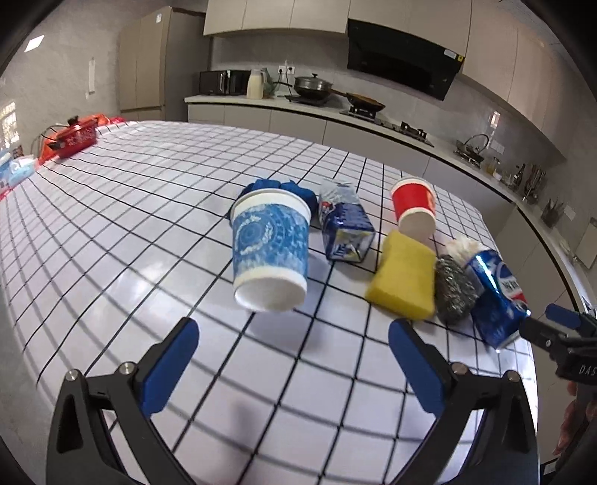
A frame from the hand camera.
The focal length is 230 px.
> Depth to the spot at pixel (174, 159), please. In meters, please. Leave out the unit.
0.376
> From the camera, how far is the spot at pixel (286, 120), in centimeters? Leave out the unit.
151.6
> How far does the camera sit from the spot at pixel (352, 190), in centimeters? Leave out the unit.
24.9
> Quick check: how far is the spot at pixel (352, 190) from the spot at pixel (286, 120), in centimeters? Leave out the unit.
153.0
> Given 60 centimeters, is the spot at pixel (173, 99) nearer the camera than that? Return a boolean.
False
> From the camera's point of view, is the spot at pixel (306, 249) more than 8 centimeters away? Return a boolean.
True
